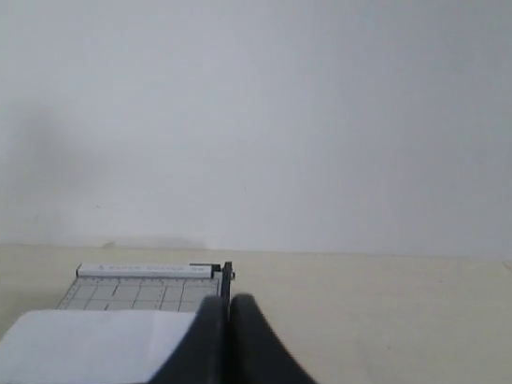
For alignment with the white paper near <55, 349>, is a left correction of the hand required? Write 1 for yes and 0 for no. 1
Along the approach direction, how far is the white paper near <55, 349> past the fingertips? 0.260 meters
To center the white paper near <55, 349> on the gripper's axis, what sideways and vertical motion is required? 0.157 meters left; 0.202 meters down
